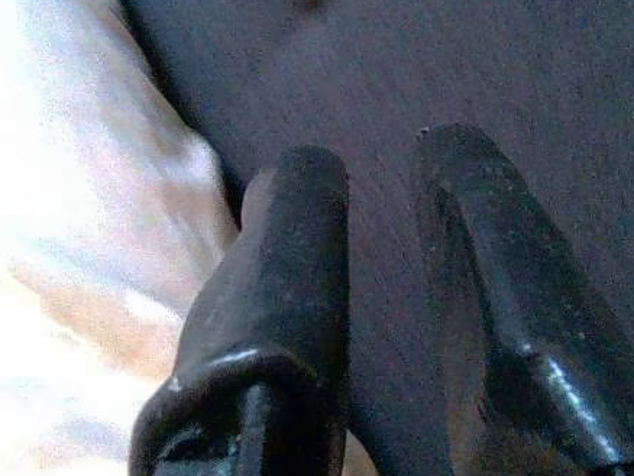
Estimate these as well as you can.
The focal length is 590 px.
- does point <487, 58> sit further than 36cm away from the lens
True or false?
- False.
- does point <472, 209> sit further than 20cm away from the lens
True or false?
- False.
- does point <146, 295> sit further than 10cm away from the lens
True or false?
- True.
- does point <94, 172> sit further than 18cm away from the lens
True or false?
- True.
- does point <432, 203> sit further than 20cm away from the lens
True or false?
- False.
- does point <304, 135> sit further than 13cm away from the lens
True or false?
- True.
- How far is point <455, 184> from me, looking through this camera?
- 7.4cm.
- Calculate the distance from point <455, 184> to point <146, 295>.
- 17.5cm.
